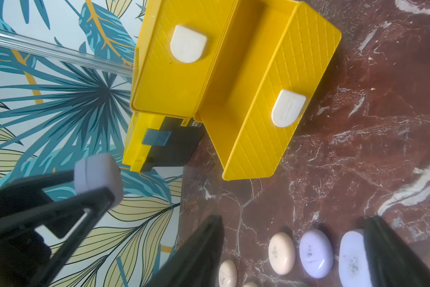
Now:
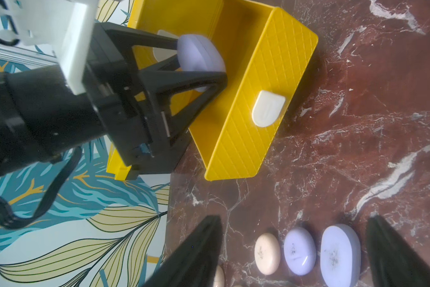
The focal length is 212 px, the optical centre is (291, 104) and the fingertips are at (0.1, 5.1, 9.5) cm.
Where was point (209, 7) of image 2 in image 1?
[227, 1]
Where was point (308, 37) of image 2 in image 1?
[332, 34]
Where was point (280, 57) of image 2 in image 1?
[302, 55]
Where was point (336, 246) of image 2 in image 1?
[357, 253]
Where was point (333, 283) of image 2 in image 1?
out of view
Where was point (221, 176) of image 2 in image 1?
[238, 176]
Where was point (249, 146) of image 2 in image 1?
[267, 147]
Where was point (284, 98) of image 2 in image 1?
[304, 97]
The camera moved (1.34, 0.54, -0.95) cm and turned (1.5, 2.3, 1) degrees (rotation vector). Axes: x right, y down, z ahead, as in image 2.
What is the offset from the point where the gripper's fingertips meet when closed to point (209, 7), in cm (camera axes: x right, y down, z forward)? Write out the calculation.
Match in image 1: (227, 1)
Lens distortion: small
With the camera's turn undone = (227, 1) rotated by (-1.5, -2.3, -1) degrees = (217, 8)
Disparity in x = 217 − 209 = 8 px, too small to triangulate
Depth ≈ 27.0 cm
Right of the camera ≈ -10.5 cm
Down from the camera ≈ -11.5 cm
Offset = (right, down, depth) − fingertips = (-10.5, -11.5, 27.0) − (0.1, 5.1, 9.5) = (-10.6, -16.6, 17.5) cm
Between the fingers? no
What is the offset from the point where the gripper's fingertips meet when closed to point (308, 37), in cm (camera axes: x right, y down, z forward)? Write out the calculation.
Match in image 1: (332, 34)
Lens distortion: small
With the camera's turn undone = (332, 34) rotated by (-1.5, -2.3, -1) degrees = (322, 40)
Disparity in x = 322 − 308 = 14 px
Pixels from centre = 322 − 291 = 31 px
Depth = (focal length × move right − pixels from centre × move ahead) ÷ disparity = (212 × 1.34 − 31 × (-0.95)) ÷ 14 = (284.08 − (-29.45)) ÷ 14 = 313.53 ÷ 14 = 22.4 cm
Right of the camera ≈ 1.8 cm
Down from the camera ≈ -6.6 cm
Offset = (right, down, depth) − fingertips = (1.8, -6.6, 22.4) − (0.1, 5.1, 9.5) = (1.7, -11.7, 12.9) cm
Between the fingers? no
